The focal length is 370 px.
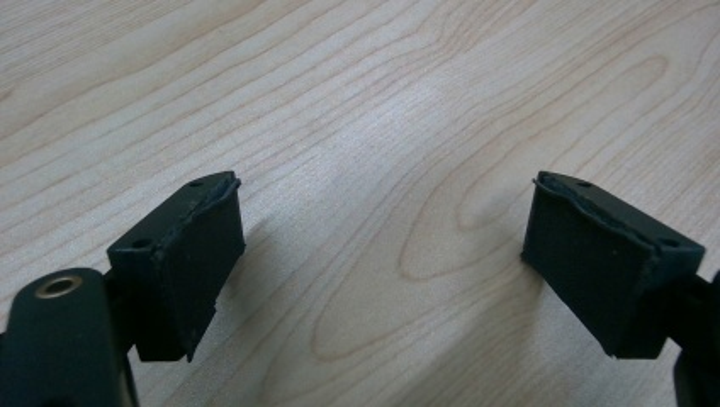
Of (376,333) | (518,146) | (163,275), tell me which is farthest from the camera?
(518,146)

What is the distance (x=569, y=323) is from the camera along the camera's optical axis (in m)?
0.10

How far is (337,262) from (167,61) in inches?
3.73

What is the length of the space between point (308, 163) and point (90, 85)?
0.269ft

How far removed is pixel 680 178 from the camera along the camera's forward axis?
0.367 feet

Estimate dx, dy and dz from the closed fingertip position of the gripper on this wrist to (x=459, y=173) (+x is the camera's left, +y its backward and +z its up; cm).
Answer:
(-2.0, -0.1, 1.1)

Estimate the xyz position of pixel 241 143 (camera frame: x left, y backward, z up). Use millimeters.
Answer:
(37, -116, 19)

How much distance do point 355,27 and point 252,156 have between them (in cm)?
6.4

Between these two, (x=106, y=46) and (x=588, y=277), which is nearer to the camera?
(x=588, y=277)

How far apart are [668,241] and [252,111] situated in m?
0.11

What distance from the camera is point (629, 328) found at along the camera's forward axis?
6.6cm

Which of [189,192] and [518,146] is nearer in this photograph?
[189,192]

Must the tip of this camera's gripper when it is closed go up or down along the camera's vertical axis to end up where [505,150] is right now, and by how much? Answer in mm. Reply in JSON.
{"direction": "up", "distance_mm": 19}

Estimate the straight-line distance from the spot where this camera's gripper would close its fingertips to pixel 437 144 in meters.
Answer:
0.03

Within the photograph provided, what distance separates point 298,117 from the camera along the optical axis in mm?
120

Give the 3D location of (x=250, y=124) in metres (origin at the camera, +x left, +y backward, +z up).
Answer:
(0.035, -0.119, 0.026)

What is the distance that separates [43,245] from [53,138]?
0.04 metres

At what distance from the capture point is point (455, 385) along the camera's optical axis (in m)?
0.09

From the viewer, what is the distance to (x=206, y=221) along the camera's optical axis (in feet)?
0.24

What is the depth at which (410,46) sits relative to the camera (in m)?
0.13

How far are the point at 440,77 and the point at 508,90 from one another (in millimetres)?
24

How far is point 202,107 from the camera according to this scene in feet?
0.40

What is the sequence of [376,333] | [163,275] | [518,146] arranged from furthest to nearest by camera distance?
[518,146], [376,333], [163,275]

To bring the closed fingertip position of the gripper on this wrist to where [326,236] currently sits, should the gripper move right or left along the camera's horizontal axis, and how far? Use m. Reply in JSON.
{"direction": "left", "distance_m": 0.019}

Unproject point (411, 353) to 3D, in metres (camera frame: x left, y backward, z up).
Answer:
(-0.013, -0.092, -0.037)

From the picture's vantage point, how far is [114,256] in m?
0.06
